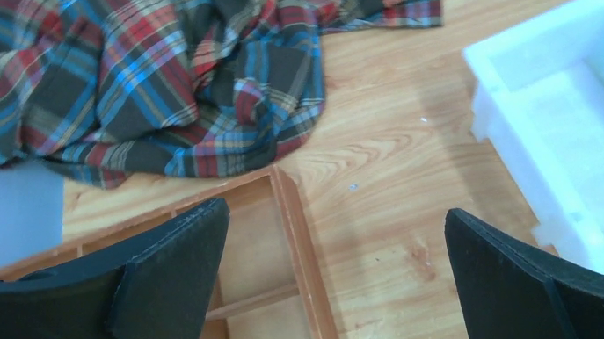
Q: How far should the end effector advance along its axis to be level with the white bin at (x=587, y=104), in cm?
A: 14.9 cm ahead.
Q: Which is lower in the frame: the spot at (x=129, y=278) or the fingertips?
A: The spot at (x=129, y=278) is lower in the frame.
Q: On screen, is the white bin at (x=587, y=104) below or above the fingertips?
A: In the picture, the white bin at (x=587, y=104) is above the fingertips.
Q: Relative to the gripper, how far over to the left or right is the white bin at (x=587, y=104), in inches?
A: From here, 7.7 in to the right.
